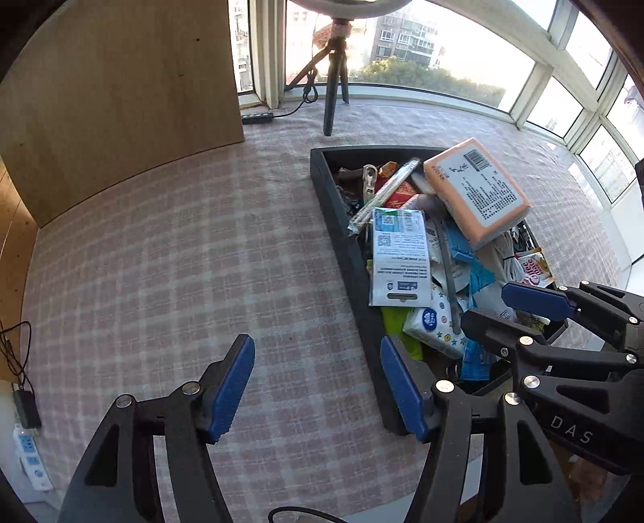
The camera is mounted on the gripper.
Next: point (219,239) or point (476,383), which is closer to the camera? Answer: point (476,383)
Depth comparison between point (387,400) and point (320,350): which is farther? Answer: point (320,350)
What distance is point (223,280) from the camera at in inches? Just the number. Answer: 10.0
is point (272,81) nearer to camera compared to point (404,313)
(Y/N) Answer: N
